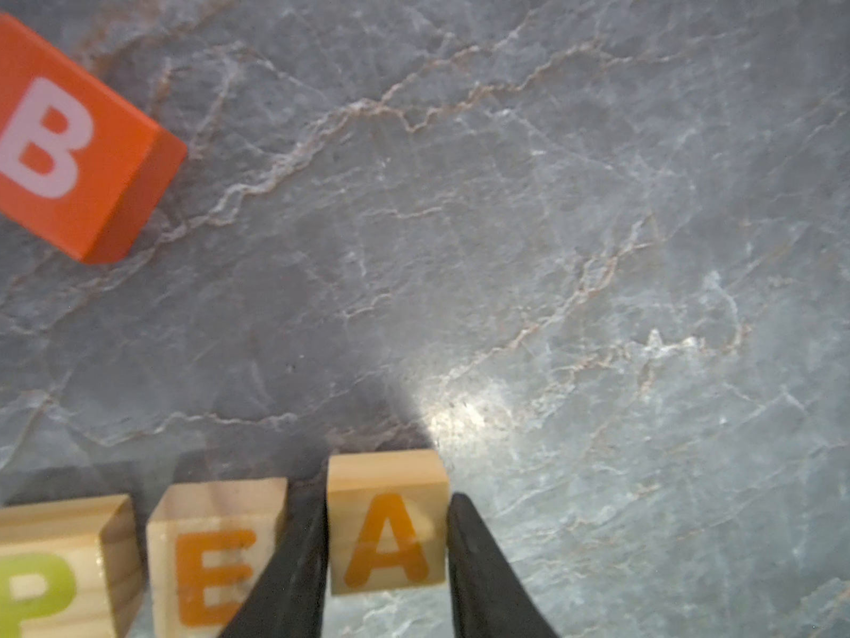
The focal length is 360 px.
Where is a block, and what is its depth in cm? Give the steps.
Pixel: (36, 138)
Edges: (9, 217), (95, 78)
Apparent span = √((95 − 9)² + (217 − 78)²) = 163 px
Actual span ≈ 2.8 cm
Distance = focal length × actual span / apparent span = 360 × 2.8 / 163 = 6.2 cm
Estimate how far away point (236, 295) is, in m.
0.09
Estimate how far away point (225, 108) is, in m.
0.08
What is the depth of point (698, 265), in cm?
10.8
